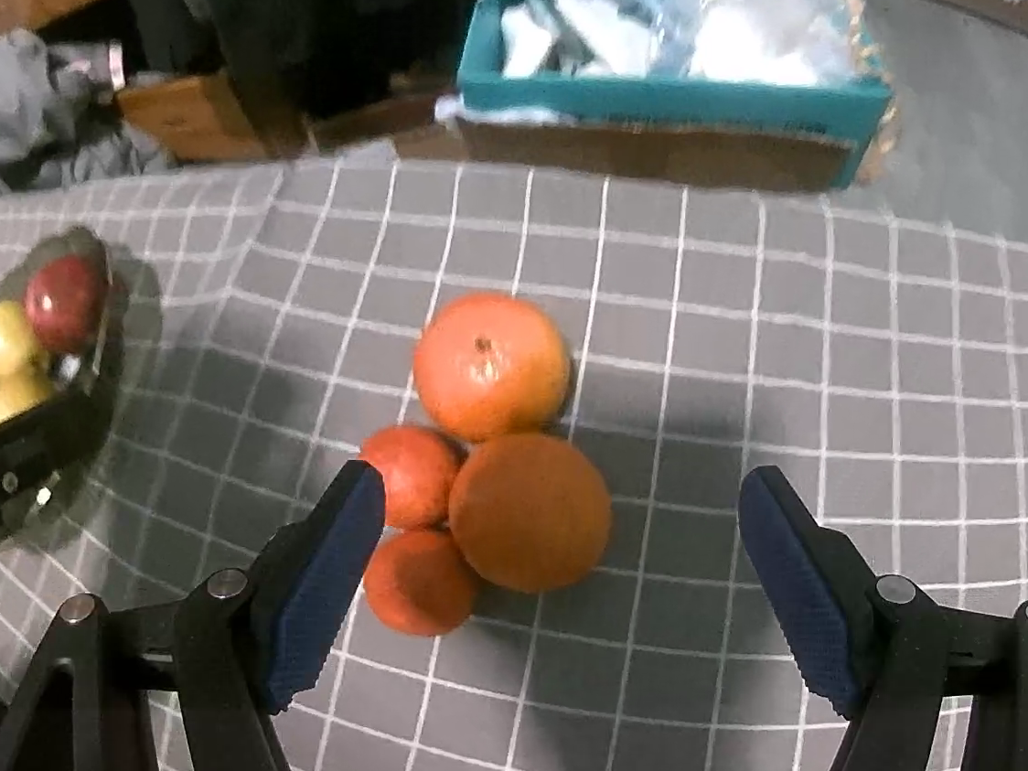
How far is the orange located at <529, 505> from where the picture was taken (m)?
0.193
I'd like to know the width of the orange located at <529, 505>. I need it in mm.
60
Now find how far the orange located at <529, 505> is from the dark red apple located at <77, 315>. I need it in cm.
32.0
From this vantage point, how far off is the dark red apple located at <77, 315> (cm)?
26.8
